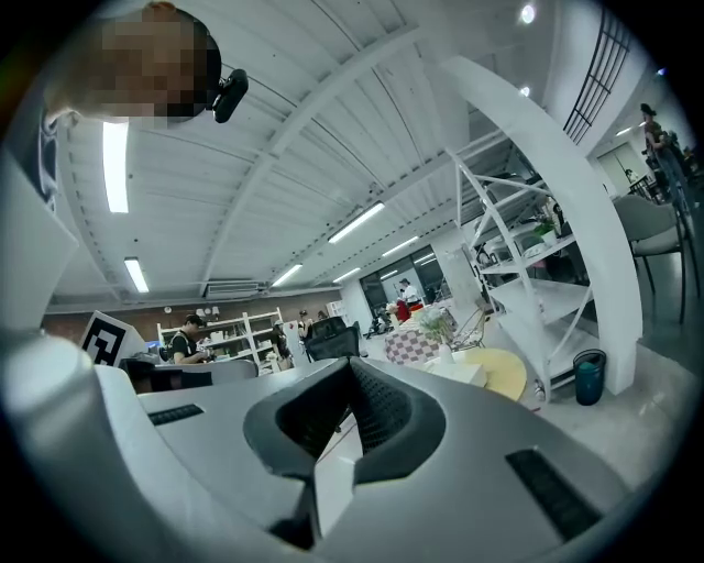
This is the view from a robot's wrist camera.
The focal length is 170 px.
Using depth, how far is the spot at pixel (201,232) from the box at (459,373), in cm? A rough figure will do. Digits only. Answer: 326
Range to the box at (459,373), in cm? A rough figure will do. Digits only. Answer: 52
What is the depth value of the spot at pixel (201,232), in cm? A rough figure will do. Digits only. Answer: 199
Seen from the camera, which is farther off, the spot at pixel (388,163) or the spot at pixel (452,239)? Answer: spot at pixel (452,239)
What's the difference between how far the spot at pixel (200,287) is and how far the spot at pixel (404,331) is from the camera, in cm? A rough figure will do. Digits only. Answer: 146
